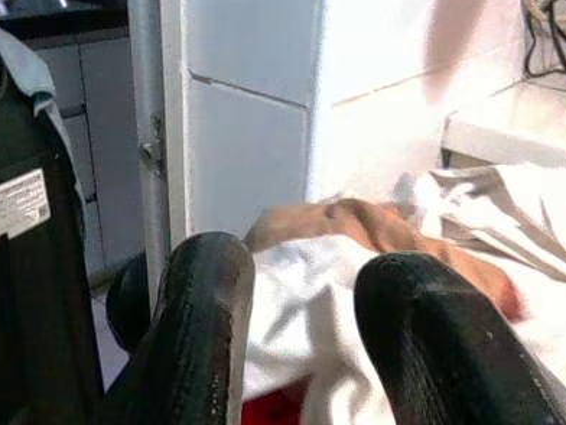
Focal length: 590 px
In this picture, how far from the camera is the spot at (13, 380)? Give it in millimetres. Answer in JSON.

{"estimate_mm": 517}

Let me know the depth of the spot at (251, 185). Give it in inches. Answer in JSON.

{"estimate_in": 18.1}

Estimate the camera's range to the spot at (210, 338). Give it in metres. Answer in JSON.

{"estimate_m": 0.069}

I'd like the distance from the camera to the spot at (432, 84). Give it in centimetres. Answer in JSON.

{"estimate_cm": 50.4}

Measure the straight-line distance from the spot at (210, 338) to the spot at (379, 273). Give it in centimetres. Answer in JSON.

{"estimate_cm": 3.6}

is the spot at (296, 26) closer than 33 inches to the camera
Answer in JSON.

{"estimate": true}

